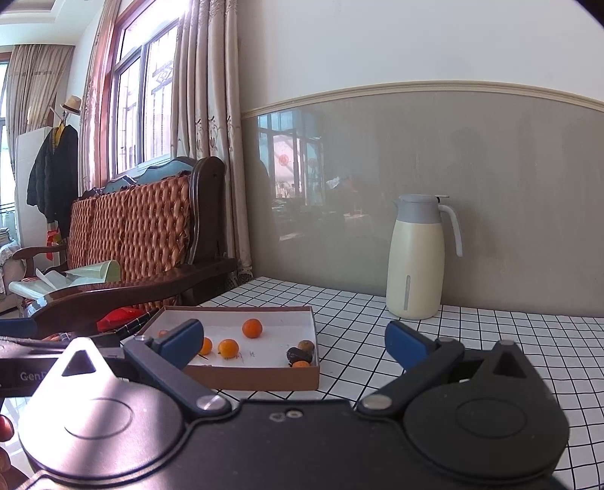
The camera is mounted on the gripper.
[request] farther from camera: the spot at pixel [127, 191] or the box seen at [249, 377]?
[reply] spot at pixel [127, 191]
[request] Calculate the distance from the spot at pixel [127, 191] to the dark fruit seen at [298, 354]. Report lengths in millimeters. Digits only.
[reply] 1088
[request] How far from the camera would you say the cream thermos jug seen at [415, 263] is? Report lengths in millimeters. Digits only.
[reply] 550
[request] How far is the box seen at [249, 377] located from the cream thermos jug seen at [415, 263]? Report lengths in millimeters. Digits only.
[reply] 394
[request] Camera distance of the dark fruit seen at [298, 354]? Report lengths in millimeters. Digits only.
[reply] 429
